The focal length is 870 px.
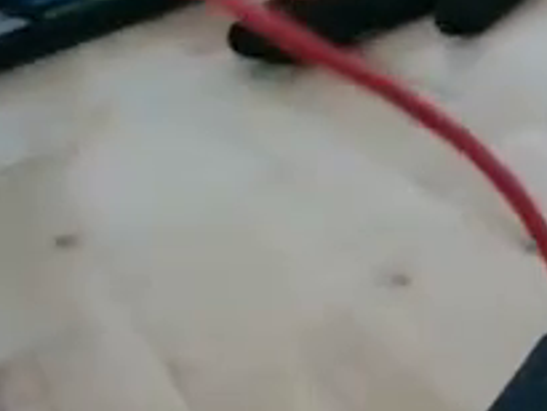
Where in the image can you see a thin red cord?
(412,102)

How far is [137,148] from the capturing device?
368mm

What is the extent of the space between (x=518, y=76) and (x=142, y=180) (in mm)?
142

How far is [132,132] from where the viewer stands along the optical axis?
15.20 inches

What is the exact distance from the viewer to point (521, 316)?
0.188m

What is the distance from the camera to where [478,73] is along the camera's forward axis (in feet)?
1.067

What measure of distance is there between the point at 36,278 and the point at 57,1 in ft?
1.054

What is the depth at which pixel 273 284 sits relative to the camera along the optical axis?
0.238m

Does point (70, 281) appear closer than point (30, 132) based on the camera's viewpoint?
Yes

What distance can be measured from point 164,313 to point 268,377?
2.02 inches

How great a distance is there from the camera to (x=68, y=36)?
21.66 inches

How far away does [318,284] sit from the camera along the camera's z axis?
23.0 centimetres

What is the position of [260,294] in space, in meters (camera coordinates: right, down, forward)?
(-0.003, 0.024, 0.236)

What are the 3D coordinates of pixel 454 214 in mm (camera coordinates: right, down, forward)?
(50, 3, 238)

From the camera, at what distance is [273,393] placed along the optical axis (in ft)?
0.647

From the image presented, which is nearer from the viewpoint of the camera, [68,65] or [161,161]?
[161,161]

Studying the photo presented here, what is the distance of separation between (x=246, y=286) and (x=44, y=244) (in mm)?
96

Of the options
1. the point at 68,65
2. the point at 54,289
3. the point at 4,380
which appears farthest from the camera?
the point at 68,65
